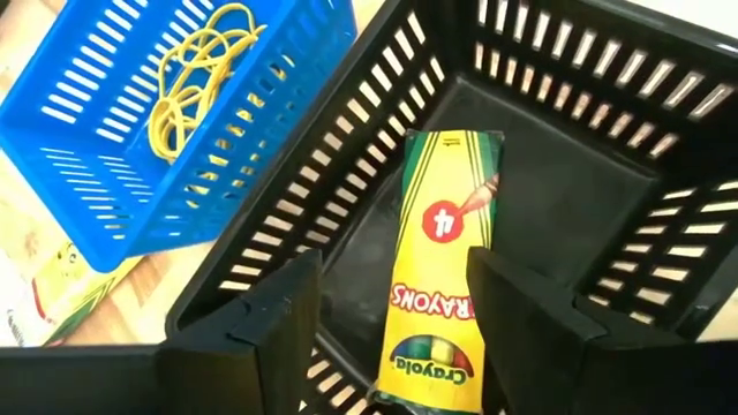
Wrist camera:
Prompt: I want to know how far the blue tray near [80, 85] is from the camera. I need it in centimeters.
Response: 18.4 cm.

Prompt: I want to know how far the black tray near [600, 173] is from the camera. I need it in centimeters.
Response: 13.4 cm.

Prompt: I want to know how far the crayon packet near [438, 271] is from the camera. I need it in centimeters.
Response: 12.8 cm.

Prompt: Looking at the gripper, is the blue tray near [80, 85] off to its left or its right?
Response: Left.

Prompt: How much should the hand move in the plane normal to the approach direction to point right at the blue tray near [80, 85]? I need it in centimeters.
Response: Left: 15.3 cm and up: 4.6 cm.

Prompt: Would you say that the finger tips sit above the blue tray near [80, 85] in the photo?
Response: No.

